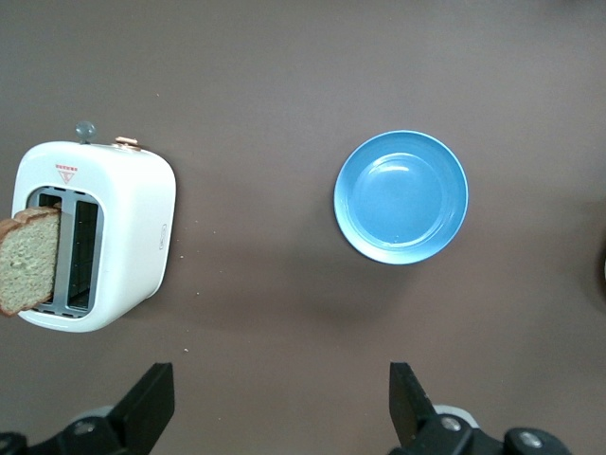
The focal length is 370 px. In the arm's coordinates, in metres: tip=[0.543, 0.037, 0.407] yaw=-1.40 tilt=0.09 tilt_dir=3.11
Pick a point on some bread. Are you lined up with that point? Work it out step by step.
Bread: pixel (28, 236)
Going straight down, the gripper lands at: (304, 223)
Gap right in the picture ≈ -0.281 m
Gap up in the picture ≈ 0.024 m, ignoring height (the point only appears below the landing spot because of the viewpoint)
Picture right, in the arm's axes = (cos(yaw), sin(yaw)) = (cos(-1.40), sin(-1.40)) = (0.170, -0.985)
Picture up, in the arm's axes = (-sin(yaw), cos(yaw)) = (0.985, 0.170)
Move = gap right × picture right + gap up × picture up = -0.281 × (0.170, -0.985) + 0.024 × (0.985, 0.170) = (-0.024, 0.281) m
New position = tip + move = (0.543, 0.037) + (-0.024, 0.281) = (0.519, 0.318) m
Distance to move = √((-0.024)² + 0.281²) = 0.282 m
Lined up (within 0.02 m)? 0.282 ≥ 0.02, so no
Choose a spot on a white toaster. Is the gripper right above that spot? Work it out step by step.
White toaster: pixel (115, 190)
Going straight down, the gripper lands at: (304, 223)
Gap right in the picture ≈ -0.206 m
Gap up in the picture ≈ 0.068 m
Picture right, in the arm's axes = (cos(yaw), sin(yaw)) = (cos(-1.40), sin(-1.40)) = (0.170, -0.985)
Picture up, in the arm's axes = (-sin(yaw), cos(yaw)) = (0.985, 0.170)
Move = gap right × picture right + gap up × picture up = -0.206 × (0.170, -0.985) + 0.068 × (0.985, 0.170) = (0.032, 0.214) m
New position = tip + move = (0.543, 0.037) + (0.032, 0.214) = (0.575, 0.251) m
Distance to move = √(0.032² + 0.214²) = 0.216 m
Lined up (within 0.02 m)? 0.216 ≥ 0.02, so no
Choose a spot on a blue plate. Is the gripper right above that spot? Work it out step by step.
Blue plate: pixel (401, 190)
Going straight down, the gripper lands at: (304, 223)
Gap right in the picture ≈ 0.147 m
Gap up in the picture ≈ 0.049 m
Picture right, in the arm's axes = (cos(yaw), sin(yaw)) = (cos(-1.40), sin(-1.40)) = (0.170, -0.985)
Picture up, in the arm's axes = (-sin(yaw), cos(yaw)) = (0.985, 0.170)
Move = gap right × picture right + gap up × picture up = 0.147 × (0.170, -0.985) + 0.049 × (0.985, 0.170) = (0.073, -0.136) m
New position = tip + move = (0.543, 0.037) + (0.073, -0.136) = (0.616, -0.099) m
Distance to move = √(0.073² + (-0.136)²) = 0.154 m
Lined up (within 0.02 m)? 0.154 ≥ 0.02, so no
